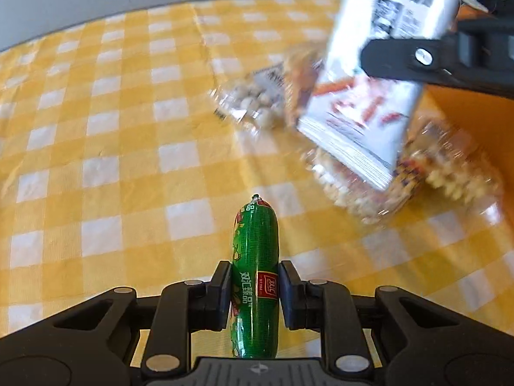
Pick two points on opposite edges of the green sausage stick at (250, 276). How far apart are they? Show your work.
Real span: about 1.9 cm
Edge pixels: (231, 276), (277, 276)
Apparent span = 277 - 231 = 46 px
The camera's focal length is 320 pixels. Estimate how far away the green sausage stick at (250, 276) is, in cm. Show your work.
Depth = focal length * real span / apparent span = 320 * 1.9 / 46 = 13.2 cm
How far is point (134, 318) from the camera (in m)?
0.085
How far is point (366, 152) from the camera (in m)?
0.144
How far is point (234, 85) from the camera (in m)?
0.288
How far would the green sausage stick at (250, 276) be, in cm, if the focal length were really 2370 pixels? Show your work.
Depth = focal length * real span / apparent span = 2370 * 1.9 / 46 = 97.9 cm
